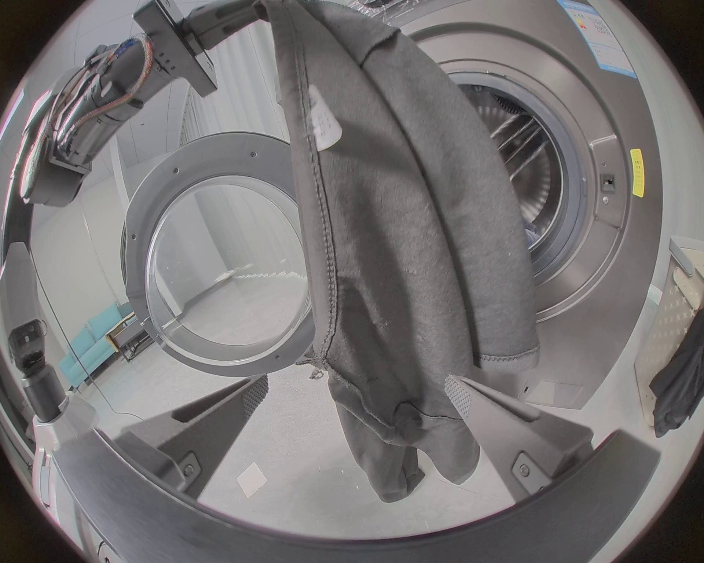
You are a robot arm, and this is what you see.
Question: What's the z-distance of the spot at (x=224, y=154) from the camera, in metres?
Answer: 0.224 m

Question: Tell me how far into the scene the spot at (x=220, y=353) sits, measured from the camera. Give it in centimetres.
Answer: 27.4 cm

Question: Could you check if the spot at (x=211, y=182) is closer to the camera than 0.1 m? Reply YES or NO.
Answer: NO

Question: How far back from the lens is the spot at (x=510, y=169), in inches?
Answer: 12.9 in

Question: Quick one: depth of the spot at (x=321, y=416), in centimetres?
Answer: 45.3 cm

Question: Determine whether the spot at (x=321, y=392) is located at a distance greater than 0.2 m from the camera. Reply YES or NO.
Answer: YES

